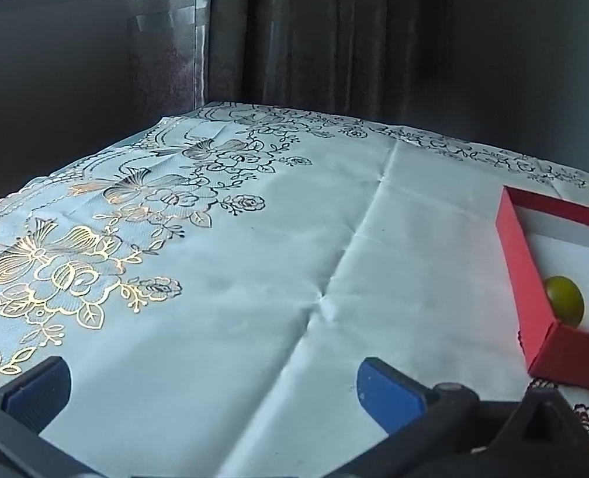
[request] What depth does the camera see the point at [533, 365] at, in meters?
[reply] Approx. 0.192 m.
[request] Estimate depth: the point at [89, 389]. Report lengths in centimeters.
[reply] Approx. 16.4 cm.
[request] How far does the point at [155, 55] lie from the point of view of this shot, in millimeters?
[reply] Approx. 655 mm.
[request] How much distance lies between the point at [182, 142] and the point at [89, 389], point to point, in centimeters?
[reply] Approx. 35.4 cm.
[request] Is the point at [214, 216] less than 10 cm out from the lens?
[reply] No.
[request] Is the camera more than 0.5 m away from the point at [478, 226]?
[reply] No.
